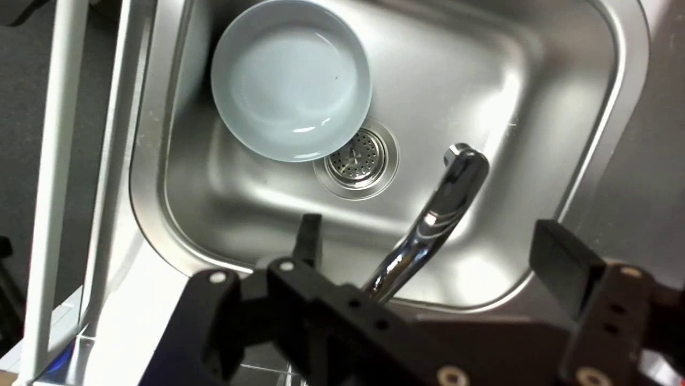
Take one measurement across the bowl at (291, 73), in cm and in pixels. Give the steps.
Actual span ≈ 18.2 cm
Edges: (211, 80), (370, 80)
Span in the image = 370 - 211 = 159 px
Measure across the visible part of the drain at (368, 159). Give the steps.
Actual span ≈ 11.6 cm
Edges: (330, 191), (394, 138)
Span in the image = sqrt((394 - 330)^2 + (191 - 138)^2) = 83 px
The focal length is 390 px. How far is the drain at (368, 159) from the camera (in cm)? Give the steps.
Depth = focal length * actual span / span in the image = 390 * 11.6 / 83 = 54.5 cm
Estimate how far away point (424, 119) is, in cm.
54.1
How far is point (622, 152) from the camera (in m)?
0.478
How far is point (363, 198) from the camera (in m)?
0.569
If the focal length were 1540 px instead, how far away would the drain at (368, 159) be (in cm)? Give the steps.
Depth = focal length * actual span / span in the image = 1540 * 11.6 / 83 = 215.2 cm
